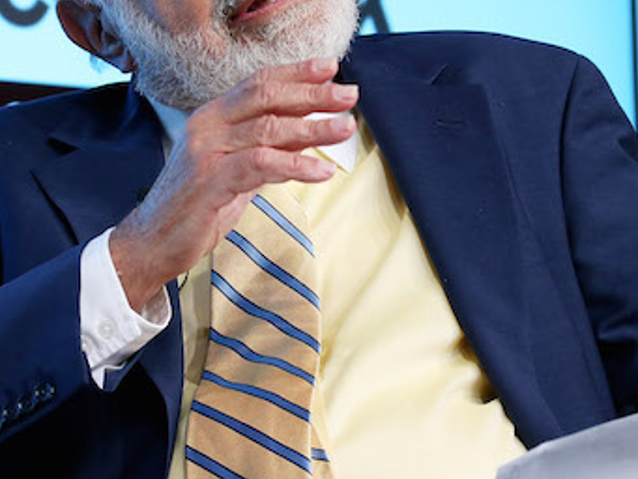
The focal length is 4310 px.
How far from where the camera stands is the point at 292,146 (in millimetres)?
3589

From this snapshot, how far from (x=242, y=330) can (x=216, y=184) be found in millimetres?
445

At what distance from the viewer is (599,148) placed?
4396 mm

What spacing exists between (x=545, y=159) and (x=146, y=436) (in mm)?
648

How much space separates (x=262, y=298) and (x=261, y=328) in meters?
0.06

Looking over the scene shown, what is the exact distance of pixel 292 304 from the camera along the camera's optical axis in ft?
13.1

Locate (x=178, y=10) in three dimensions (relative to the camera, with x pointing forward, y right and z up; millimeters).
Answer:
(4559, -149, 243)

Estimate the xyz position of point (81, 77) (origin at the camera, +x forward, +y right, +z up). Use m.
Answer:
(6.77, -0.37, 0.25)

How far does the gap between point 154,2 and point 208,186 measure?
103 centimetres

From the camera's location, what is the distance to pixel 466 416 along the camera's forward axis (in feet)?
13.0

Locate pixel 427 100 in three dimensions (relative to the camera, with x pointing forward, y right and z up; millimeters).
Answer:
(4404, 111, 143)

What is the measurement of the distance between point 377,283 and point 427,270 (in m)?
0.06

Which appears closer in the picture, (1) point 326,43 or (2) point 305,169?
(2) point 305,169

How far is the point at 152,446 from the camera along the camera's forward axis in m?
3.88

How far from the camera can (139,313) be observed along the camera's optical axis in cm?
371

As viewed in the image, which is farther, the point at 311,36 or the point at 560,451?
the point at 311,36

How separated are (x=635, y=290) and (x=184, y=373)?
45 cm

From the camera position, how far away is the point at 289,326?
3.97 m

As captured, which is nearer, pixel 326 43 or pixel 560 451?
pixel 560 451

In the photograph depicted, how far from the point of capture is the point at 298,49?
4.46 m

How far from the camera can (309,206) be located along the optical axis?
4.31 m
